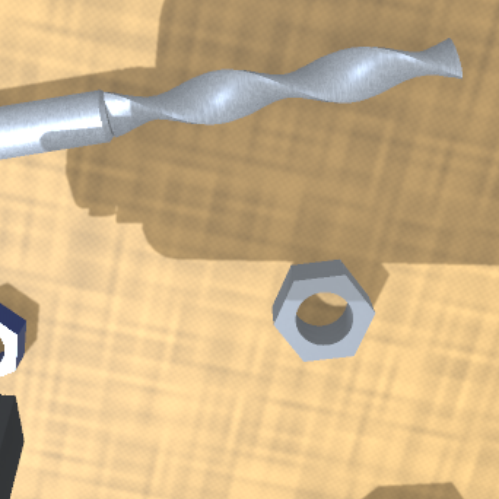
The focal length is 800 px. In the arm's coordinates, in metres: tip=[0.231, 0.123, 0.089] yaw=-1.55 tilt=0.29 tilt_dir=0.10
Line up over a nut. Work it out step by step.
Nut: at (330, 334)
Going straight down, the gripper lands at: (277, 321)
Error right in the image: about 0.011 m
Error up in the image: about -0.004 m
Image right, in the arm's axes = (cos(yaw), sin(yaw)) = (cos(-1.55), sin(-1.55)) = (0.021, -1.000)
Image up, in the arm's axes = (-sin(yaw), cos(yaw)) = (1.000, 0.021)
Move = error right * image right + error up * image up = 0.011 * (0.021, -1.000) + (-0.004) * (1.000, 0.021) = (-0.004, -0.011) m
Target = tip + move = (0.231, 0.123) + (-0.004, -0.011) = (0.227, 0.112) m
Length of the move = sqrt((-0.004)^2 + (-0.011)^2) = 0.012 m
Lined up to begin with (within 0.02 m)? 0.012 < 0.02, so yes
